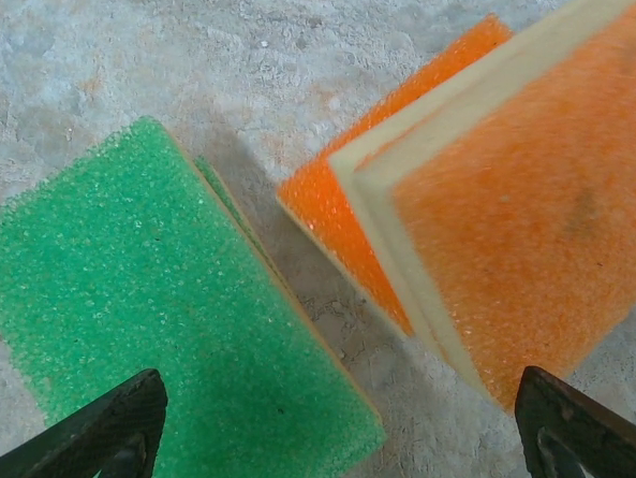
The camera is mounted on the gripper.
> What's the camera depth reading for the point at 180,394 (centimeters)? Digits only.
10.9
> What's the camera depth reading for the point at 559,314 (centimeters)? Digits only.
9.4
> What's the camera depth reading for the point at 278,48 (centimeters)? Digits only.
18.8
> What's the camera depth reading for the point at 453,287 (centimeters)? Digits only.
9.0
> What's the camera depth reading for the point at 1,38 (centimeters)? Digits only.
19.4
